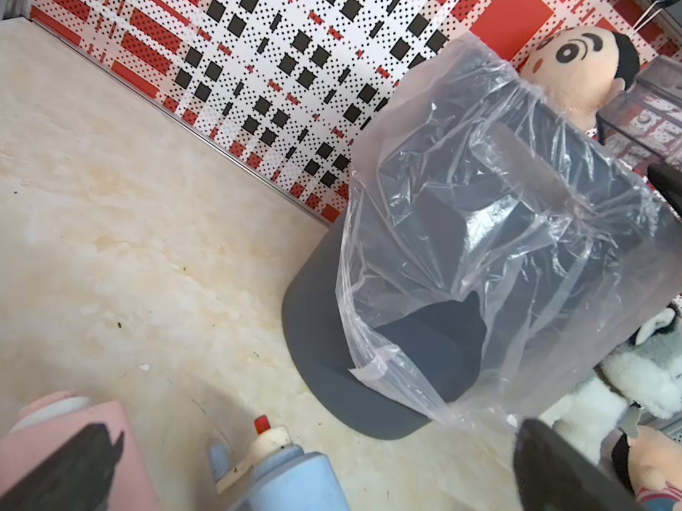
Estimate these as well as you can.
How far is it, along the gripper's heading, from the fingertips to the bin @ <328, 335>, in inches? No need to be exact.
Approx. 8 in.
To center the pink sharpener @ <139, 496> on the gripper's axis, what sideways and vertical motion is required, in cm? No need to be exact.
Go 7 cm to the left and 10 cm down.
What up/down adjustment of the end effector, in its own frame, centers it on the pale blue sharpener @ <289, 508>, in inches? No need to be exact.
Go 5 in down.
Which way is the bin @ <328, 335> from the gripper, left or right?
Hmm, right.
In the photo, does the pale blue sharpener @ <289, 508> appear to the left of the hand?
yes
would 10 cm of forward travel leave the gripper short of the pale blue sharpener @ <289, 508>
no
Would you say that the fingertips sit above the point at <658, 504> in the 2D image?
Yes.
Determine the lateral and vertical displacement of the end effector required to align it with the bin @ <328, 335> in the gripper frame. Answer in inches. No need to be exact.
The alignment correction needed for the bin @ <328, 335> in the gripper's frame is 1 in to the right and 6 in down.
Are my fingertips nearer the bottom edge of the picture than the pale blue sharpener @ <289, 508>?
No.
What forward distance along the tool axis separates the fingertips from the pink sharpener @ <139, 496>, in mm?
Around 45 mm forward.
